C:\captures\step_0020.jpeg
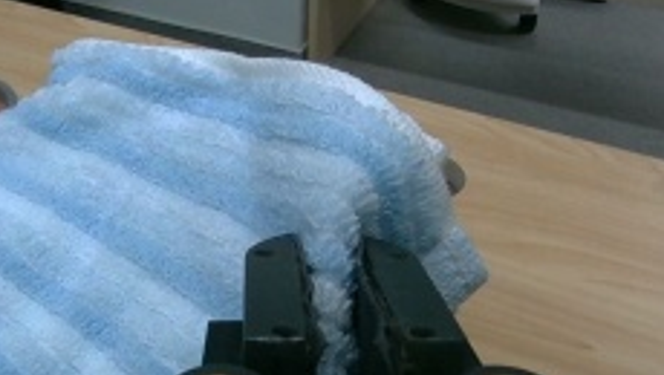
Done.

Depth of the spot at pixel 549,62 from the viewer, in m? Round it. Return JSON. {"result_m": 1.8}
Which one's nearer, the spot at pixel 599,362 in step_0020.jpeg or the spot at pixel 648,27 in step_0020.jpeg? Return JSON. {"result": "spot at pixel 599,362 in step_0020.jpeg"}
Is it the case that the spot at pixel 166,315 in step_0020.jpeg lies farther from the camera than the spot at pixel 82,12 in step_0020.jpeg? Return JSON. {"result": false}
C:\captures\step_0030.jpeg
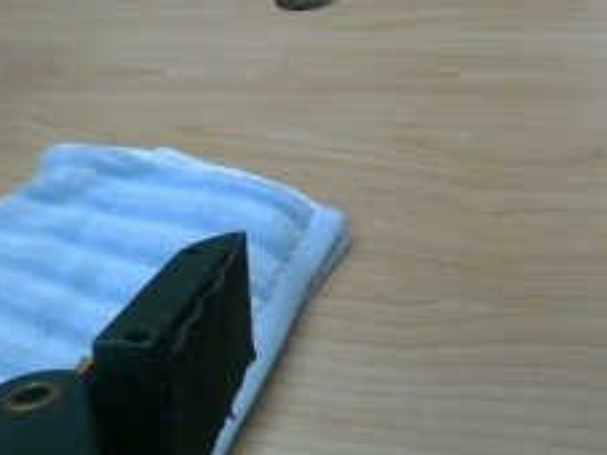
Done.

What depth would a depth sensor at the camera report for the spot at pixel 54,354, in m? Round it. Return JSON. {"result_m": 0.2}
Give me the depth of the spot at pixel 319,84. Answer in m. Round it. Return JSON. {"result_m": 0.3}
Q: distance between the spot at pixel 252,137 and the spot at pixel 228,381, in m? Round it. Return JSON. {"result_m": 0.2}
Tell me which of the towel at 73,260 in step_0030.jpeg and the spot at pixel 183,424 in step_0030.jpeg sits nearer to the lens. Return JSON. {"result": "spot at pixel 183,424 in step_0030.jpeg"}
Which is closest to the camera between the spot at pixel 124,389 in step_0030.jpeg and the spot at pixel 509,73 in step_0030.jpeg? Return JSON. {"result": "spot at pixel 124,389 in step_0030.jpeg"}
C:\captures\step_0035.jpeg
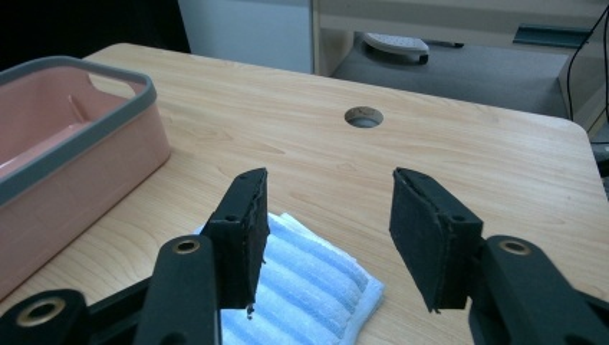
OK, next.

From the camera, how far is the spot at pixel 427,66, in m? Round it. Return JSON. {"result_m": 1.7}
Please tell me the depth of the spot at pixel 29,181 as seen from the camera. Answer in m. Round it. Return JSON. {"result_m": 0.2}
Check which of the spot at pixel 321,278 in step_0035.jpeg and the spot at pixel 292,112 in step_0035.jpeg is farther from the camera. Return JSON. {"result": "spot at pixel 292,112 in step_0035.jpeg"}
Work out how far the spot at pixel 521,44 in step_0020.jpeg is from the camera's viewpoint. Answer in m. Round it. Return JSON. {"result_m": 1.8}
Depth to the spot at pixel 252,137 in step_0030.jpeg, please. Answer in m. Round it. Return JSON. {"result_m": 0.3}
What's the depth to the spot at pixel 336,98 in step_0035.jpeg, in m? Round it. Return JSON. {"result_m": 0.4}
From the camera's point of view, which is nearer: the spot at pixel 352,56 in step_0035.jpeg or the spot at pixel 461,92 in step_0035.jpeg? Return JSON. {"result": "spot at pixel 461,92 in step_0035.jpeg"}
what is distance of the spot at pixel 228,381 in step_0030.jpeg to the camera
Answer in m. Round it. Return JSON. {"result_m": 0.1}
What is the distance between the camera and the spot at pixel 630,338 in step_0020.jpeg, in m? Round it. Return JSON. {"result_m": 0.3}
